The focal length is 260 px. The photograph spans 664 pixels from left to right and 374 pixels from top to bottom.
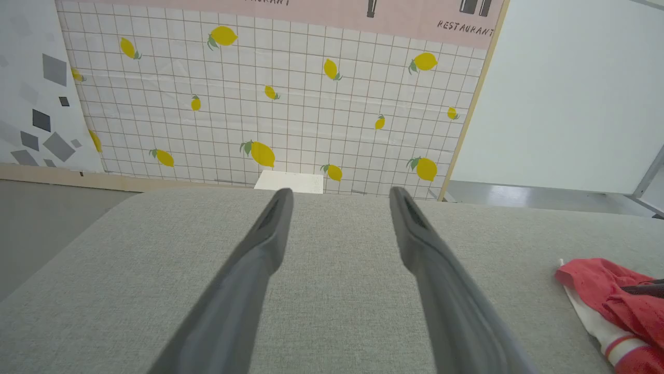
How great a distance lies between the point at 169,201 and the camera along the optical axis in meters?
0.38

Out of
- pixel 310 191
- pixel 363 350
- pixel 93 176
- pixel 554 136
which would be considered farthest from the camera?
pixel 554 136

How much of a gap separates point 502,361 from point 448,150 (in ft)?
3.10

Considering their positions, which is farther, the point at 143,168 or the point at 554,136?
the point at 554,136

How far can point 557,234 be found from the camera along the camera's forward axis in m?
0.37

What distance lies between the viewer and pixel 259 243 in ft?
0.27

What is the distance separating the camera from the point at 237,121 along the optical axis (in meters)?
0.84

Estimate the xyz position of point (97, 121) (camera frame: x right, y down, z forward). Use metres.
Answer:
(-0.781, -0.188, 0.828)

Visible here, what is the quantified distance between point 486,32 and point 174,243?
93.4cm

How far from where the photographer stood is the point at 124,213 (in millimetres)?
347

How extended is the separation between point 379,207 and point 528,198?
1.23 metres

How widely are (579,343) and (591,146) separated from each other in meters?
1.34

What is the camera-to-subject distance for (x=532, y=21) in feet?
2.82

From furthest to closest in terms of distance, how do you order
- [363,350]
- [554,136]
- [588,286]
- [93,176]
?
[554,136], [93,176], [588,286], [363,350]

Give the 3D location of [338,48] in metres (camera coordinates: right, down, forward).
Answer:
(0.026, -0.382, 0.746)

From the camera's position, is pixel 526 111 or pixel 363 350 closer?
pixel 363 350

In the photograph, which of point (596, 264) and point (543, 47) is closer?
point (596, 264)

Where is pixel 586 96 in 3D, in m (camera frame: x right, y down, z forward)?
(1.053, -0.329, 0.987)

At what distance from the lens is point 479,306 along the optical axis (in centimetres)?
6.5

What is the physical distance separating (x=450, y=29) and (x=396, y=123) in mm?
309

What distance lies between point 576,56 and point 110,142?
1.74m

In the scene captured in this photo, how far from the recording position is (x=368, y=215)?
14.46 inches

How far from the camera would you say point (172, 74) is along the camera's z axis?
2.514 ft
